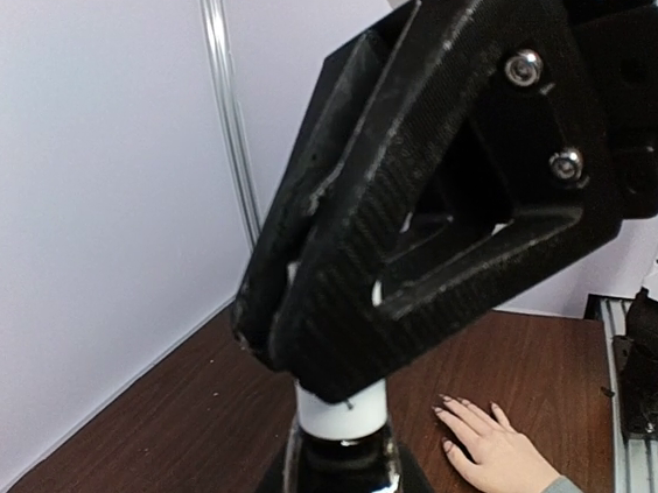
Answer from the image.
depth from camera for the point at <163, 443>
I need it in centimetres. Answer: 45.8
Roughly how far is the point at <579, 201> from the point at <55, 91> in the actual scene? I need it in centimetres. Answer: 65.7
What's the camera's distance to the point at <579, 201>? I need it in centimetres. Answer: 7.2
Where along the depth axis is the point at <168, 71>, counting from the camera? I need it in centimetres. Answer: 65.7
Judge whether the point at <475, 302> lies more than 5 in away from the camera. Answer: no
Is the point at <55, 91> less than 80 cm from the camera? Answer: yes
